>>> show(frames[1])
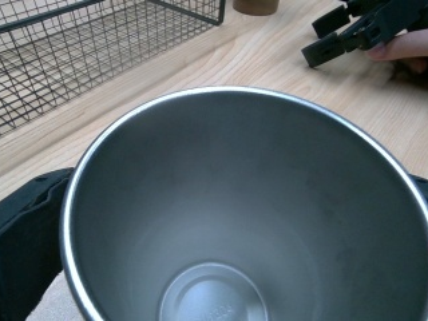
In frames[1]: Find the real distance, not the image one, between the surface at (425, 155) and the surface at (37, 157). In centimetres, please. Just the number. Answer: 31.6
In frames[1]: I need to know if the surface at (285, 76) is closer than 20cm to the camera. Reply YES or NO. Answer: NO
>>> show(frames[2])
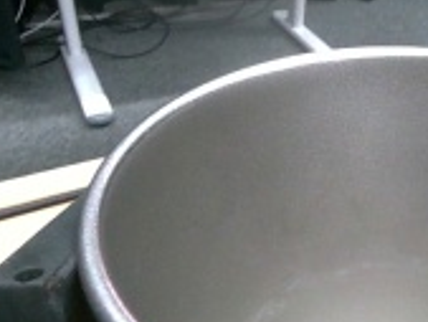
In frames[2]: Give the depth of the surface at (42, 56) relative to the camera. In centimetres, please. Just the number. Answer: 186.1
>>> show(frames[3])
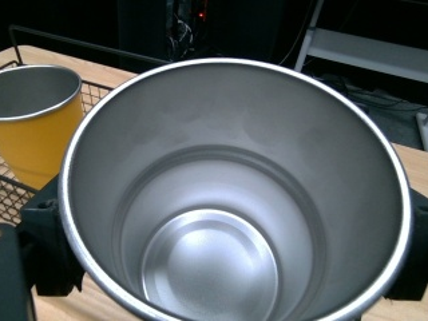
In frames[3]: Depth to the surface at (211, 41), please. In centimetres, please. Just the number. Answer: 202.1
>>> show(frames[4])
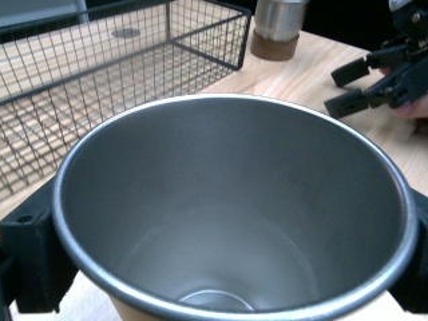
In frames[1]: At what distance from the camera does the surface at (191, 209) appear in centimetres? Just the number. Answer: 11.3
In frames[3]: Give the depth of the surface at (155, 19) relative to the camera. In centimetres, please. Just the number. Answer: 155.6
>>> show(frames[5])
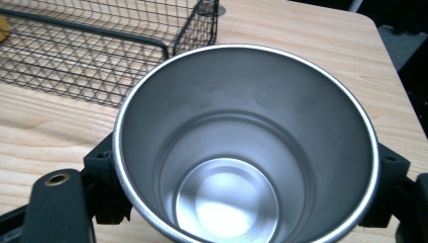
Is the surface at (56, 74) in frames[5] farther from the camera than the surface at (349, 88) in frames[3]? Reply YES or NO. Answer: NO
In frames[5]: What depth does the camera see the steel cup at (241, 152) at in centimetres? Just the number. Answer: 11.1
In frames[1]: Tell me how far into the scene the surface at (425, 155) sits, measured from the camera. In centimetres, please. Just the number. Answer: 25.4
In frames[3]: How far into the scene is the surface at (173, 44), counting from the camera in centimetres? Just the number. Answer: 173.0
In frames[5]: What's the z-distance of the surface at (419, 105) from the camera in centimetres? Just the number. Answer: 101.0
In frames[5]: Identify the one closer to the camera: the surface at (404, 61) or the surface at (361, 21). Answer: surface at (361, 21)
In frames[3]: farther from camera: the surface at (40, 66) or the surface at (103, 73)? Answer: surface at (103, 73)
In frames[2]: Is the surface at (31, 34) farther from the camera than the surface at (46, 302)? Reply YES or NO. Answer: YES
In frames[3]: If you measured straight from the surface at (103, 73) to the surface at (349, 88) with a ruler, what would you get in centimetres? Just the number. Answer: 182.4
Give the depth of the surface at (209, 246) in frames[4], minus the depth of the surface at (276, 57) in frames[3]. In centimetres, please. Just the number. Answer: -179.8
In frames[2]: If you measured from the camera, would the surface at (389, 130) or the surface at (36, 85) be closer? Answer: surface at (389, 130)
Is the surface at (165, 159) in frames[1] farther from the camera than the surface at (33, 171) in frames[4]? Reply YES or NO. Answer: NO
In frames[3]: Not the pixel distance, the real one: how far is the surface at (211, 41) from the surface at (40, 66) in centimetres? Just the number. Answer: 193.5
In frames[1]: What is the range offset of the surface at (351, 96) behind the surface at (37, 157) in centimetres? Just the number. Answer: 8.7
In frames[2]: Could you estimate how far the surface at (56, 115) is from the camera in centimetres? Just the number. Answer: 161.3
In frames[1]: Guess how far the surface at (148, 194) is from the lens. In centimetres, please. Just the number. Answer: 9.1
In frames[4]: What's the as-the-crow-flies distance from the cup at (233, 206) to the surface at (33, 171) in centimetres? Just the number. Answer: 20.2
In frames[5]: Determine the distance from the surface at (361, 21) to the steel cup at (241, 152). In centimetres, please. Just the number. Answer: 35.7
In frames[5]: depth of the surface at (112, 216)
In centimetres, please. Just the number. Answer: 7.4
